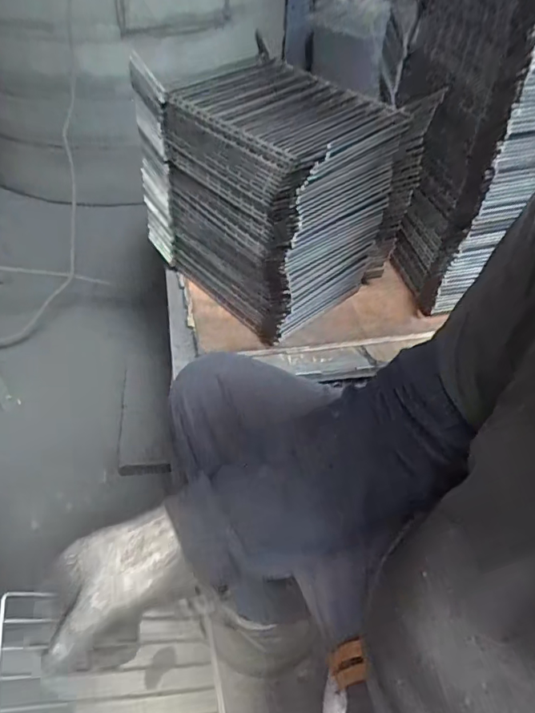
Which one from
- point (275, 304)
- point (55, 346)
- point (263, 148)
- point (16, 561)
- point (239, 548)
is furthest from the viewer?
point (55, 346)

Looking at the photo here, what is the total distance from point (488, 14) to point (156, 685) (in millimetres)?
878

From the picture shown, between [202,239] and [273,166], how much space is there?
0.191 metres

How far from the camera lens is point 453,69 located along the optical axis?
0.646 meters

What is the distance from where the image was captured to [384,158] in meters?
0.649

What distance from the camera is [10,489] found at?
1.175m

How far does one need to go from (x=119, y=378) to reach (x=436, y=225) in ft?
3.182

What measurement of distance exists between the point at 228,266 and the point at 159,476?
62.5cm

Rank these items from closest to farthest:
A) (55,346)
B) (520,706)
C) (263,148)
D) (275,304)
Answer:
1. (520,706)
2. (263,148)
3. (275,304)
4. (55,346)

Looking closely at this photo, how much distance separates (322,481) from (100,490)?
84.4 cm

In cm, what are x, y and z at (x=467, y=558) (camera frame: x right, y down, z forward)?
(12.1, 12.3, 32.9)

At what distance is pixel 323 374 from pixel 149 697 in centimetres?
45.6

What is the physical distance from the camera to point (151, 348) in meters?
1.258

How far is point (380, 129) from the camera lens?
62.9 centimetres

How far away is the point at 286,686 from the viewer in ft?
2.812

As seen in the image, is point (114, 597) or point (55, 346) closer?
point (114, 597)

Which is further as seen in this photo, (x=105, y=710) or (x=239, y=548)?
(x=105, y=710)

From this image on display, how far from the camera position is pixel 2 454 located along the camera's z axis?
1184 millimetres

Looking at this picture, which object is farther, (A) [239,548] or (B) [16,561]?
(B) [16,561]

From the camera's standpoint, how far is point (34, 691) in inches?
23.83

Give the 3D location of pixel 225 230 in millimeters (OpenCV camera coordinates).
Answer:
(-52, -157, 676)

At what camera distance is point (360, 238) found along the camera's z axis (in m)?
0.723

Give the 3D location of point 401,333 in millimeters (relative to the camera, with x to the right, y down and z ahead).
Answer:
(195, -33, 786)
